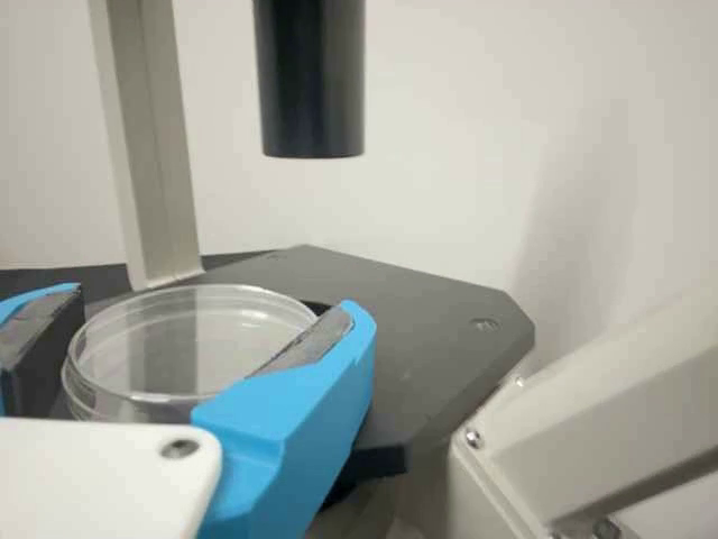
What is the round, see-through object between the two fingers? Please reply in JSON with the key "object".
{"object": "clear dish"}

What's the range from the camera to the black condenser tube at x=309, y=73? Report lengths in centimetres. Digits only.
19.0

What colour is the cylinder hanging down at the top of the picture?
The hanging cylinder is black.

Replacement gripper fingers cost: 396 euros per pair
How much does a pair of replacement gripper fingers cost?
396 euros

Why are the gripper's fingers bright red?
They aren't red; the gripper's fingers are blue with dark grey pads.

